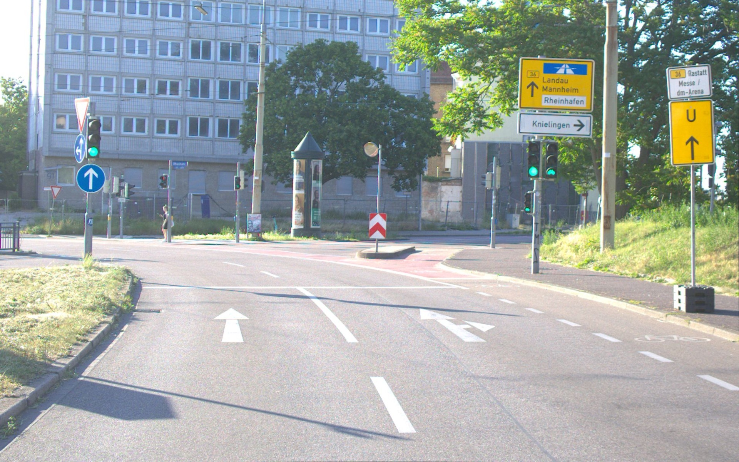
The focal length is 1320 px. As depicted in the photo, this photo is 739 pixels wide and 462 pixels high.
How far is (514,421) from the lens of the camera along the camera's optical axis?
9.64m

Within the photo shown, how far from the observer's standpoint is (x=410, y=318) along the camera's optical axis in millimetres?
18334

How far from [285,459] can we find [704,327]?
981 cm

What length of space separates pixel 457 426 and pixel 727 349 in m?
6.28

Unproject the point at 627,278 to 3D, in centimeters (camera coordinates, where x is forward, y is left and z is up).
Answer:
(2782, -550, -109)

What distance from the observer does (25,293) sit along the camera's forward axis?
790 inches

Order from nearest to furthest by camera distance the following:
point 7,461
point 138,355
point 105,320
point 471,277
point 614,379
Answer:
point 7,461 → point 614,379 → point 138,355 → point 105,320 → point 471,277

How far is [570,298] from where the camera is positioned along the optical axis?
22.8 m

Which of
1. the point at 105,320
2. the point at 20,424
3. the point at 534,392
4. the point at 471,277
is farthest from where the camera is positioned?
the point at 471,277

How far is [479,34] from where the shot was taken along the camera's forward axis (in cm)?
5009

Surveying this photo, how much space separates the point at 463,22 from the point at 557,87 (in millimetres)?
23366

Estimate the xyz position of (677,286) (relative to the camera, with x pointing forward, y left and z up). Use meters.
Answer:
(24.84, -5.85, -1.13)

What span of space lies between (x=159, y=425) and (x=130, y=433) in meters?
0.32

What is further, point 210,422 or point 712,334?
point 712,334

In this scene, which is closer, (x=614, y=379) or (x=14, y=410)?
(x=14, y=410)

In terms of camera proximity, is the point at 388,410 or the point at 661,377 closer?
the point at 388,410

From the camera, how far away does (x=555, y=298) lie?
22.6m

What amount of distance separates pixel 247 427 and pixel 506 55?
4358cm

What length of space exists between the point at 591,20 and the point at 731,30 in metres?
6.00

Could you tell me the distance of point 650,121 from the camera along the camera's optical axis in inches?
1857

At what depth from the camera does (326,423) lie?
9.52m

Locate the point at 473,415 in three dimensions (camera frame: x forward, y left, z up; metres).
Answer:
(9.93, -0.80, -1.42)

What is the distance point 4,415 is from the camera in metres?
9.18
